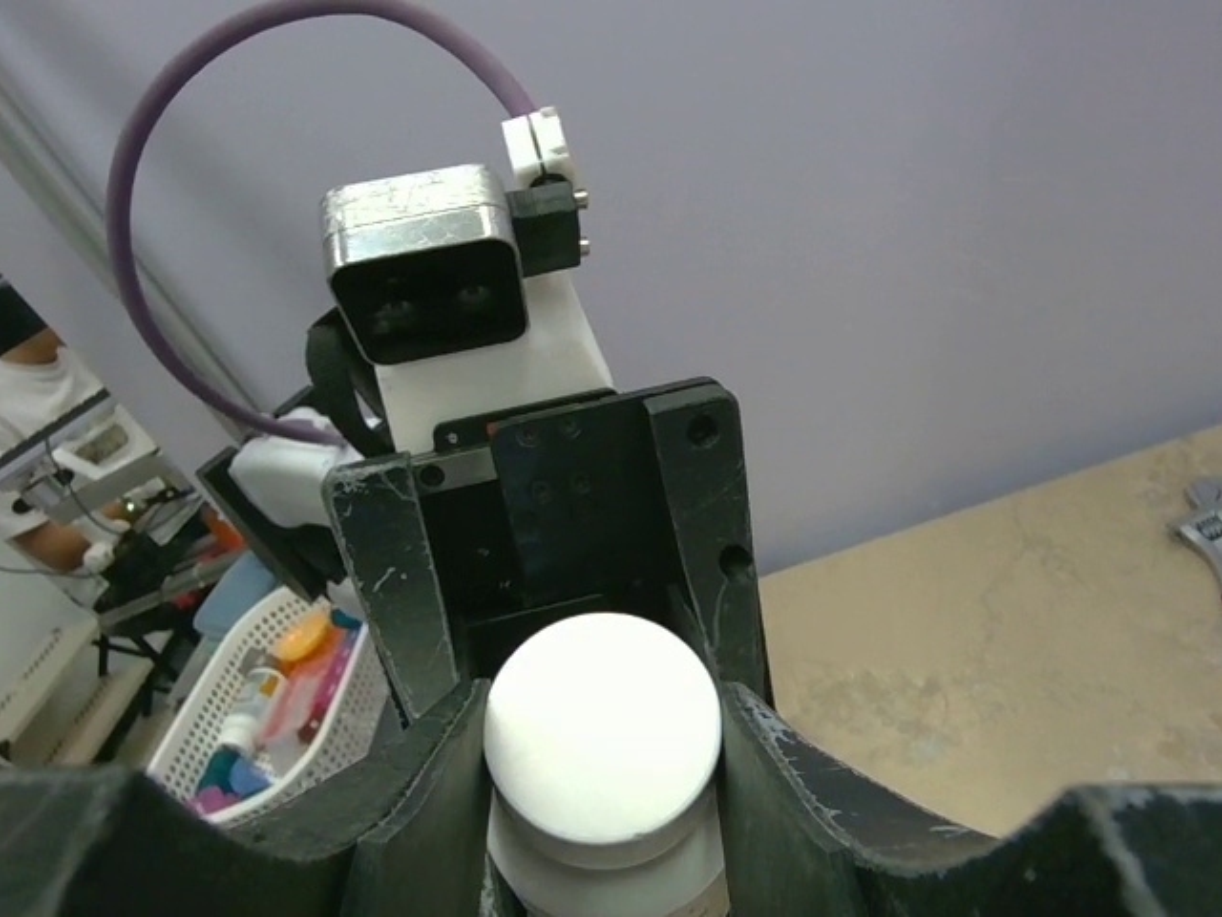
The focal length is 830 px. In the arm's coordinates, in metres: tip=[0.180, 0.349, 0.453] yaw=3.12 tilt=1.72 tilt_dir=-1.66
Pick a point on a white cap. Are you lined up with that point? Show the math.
White cap: pixel (604, 726)
Going straight down, the gripper lands at: (608, 673)
Gap right in the picture ≈ 0.000 m
Gap up in the picture ≈ -0.013 m
Picture right, in the arm's axes = (cos(yaw), sin(yaw)) = (cos(3.12), sin(3.12)) = (-1.000, 0.022)
Picture up, in the arm's axes = (-sin(yaw), cos(yaw)) = (-0.022, -1.000)
Move = gap right × picture right + gap up × picture up = 0.000 × (-1.000, 0.022) + (-0.013) × (-0.022, -1.000) = (0.000, 0.013) m
Goal = tip + move = (0.180, 0.349) + (0.000, 0.013) = (0.180, 0.362) m
Length of the move = √(0.000² + 0.013²) = 0.013 m
Lined up (within 0.02 m)? 0.013 < 0.02, so yes
